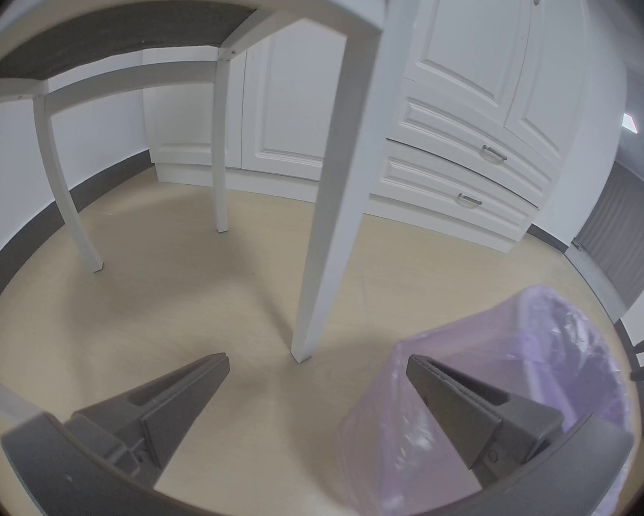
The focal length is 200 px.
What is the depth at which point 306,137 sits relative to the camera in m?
0.54

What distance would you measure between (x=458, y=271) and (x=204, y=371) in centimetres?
67.6

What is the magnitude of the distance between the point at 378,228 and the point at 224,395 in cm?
60.3

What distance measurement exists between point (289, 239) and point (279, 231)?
1.61 inches

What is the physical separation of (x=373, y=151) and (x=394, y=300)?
368mm

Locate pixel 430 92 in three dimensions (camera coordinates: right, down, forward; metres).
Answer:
(0.305, -0.456, 0.411)

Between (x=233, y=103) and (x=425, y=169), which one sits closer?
(x=233, y=103)

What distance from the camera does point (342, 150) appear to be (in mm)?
100

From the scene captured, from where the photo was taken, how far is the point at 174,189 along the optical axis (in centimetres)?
60.5

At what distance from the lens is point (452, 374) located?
0.06m

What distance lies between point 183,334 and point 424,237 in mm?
736

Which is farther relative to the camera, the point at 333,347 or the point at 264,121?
the point at 264,121

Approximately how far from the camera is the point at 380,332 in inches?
13.53

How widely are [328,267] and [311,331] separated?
0.10m

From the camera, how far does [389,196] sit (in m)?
0.64

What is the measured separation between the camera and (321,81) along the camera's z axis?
1.406 ft

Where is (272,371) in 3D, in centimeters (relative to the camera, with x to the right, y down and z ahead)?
(-7.0, 16.3, 25.5)

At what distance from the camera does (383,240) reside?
0.59m

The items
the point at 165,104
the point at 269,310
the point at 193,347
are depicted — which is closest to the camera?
the point at 193,347

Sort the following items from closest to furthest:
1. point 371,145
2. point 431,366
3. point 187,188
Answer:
1. point 431,366
2. point 371,145
3. point 187,188

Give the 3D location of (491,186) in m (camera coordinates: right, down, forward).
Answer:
(0.609, -0.255, 0.557)

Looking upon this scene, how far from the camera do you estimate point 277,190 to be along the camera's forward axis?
666 millimetres

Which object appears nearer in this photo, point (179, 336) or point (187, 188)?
point (179, 336)
